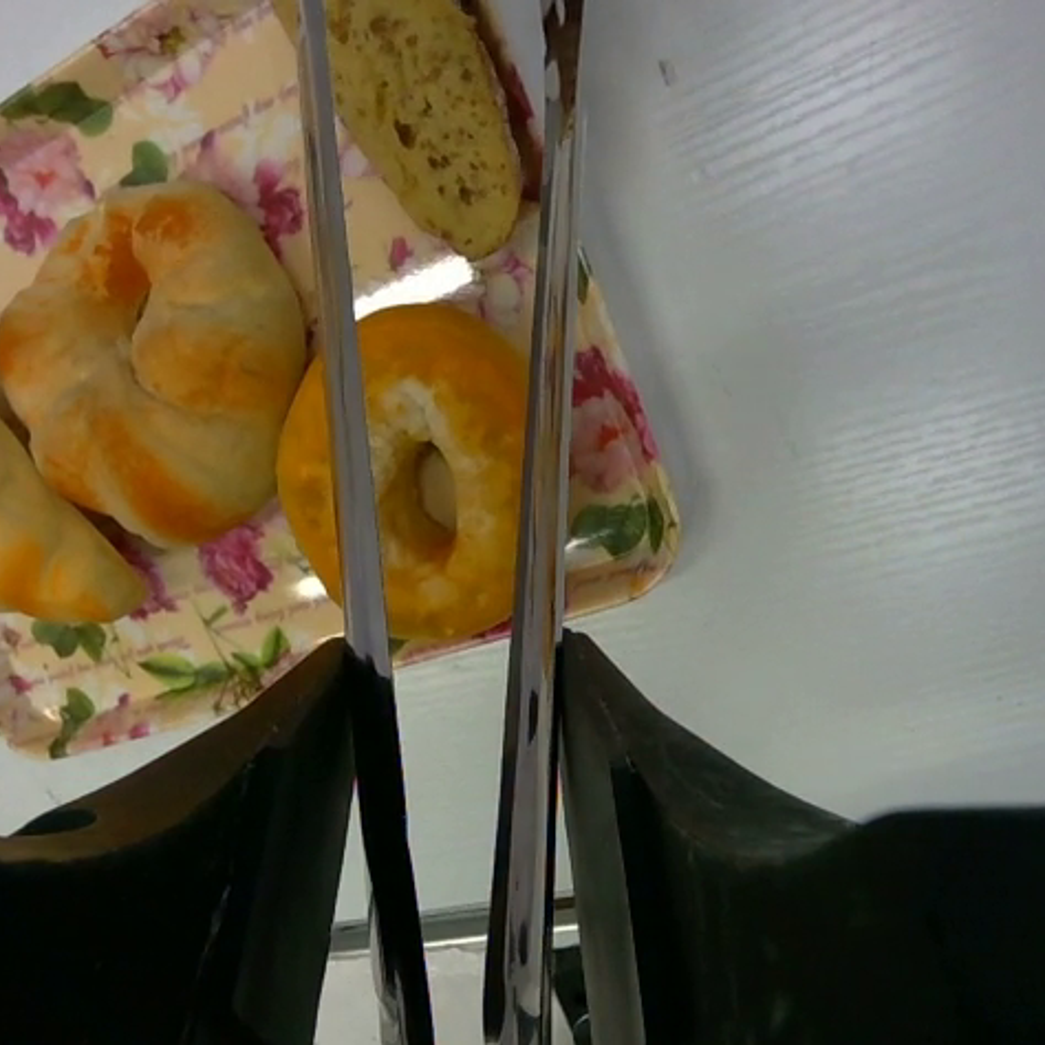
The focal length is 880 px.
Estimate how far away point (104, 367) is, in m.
0.259
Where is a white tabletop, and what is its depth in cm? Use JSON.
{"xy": [882, 329], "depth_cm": 23.2}
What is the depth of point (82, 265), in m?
0.272
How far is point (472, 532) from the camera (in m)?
0.244
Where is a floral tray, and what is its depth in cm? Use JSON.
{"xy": [653, 550], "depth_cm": 26.0}
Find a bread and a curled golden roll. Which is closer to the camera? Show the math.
Bread: at (428, 100), depth ≈ 21.6 cm
Curled golden roll: at (157, 353), depth ≈ 24.4 cm
Compare the depths: 21.6 < 24.4
Answer: bread
